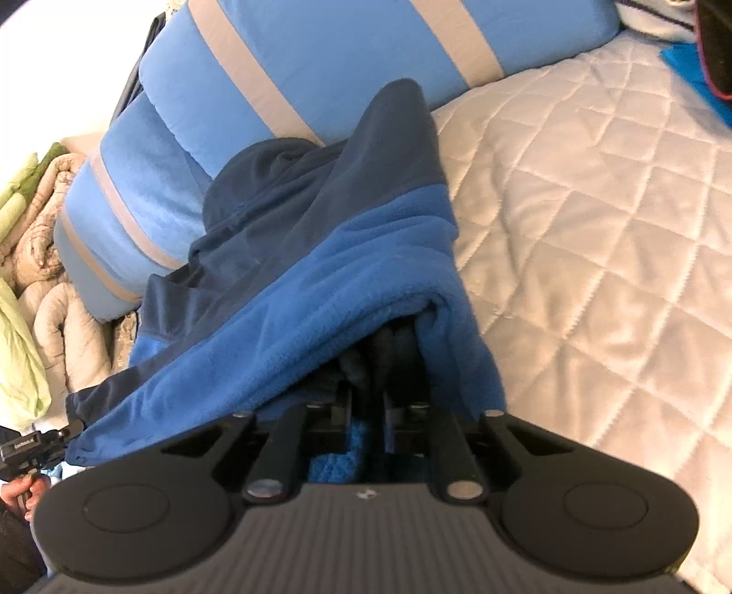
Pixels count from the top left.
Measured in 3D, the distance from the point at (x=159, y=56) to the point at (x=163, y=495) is 52 cm.
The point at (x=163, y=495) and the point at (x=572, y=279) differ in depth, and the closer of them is the point at (x=163, y=495).
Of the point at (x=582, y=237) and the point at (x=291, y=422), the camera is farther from the point at (x=582, y=237).
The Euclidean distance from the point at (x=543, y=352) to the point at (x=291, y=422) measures 12 cm.
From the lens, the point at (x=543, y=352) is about 15 cm away.
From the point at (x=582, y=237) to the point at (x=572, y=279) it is 3 cm.
